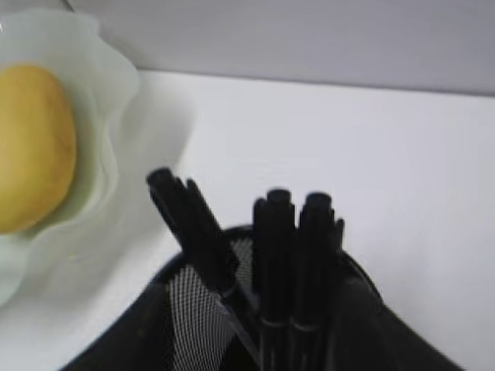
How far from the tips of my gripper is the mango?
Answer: Roughly 219 mm.
